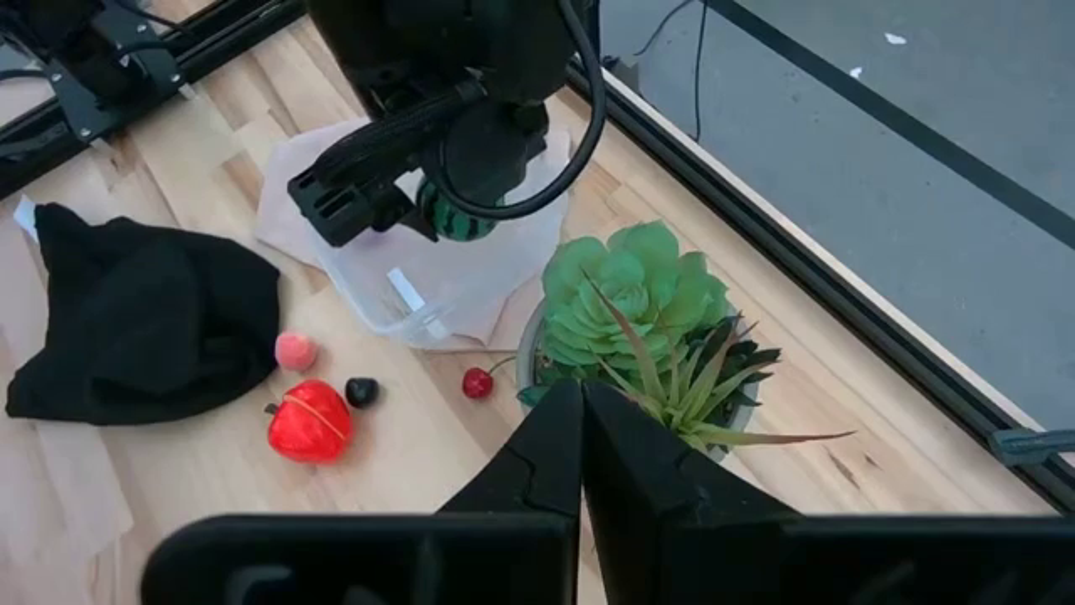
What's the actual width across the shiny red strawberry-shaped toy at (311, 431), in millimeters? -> ~54 mm
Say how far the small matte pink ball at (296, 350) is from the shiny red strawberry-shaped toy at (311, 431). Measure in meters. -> ~0.079 m
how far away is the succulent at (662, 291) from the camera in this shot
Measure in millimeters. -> ~278 mm
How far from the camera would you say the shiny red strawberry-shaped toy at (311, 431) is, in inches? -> ~15.1 in
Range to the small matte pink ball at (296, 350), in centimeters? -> ~43.3 cm
